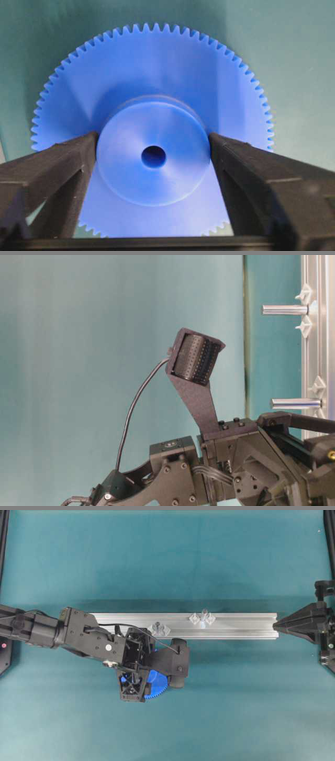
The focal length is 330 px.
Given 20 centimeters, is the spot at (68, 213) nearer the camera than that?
yep
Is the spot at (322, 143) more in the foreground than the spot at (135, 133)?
nope
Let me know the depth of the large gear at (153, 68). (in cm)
16
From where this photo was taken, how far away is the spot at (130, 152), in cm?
16
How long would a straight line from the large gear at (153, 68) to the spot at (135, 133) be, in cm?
3
